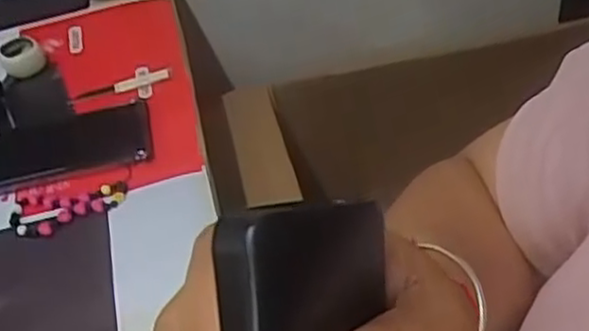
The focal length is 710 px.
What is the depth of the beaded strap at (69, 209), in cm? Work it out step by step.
Edges: (11, 214), (124, 200)
True size ≈ 9.3 cm
Apparent size = sqrt((124 - 11)^2 + (214 - 200)^2) = 114 px
Distance from the camera = focal length * true size / apparent size = 710 * 9.3 / 114 = 57.9 cm
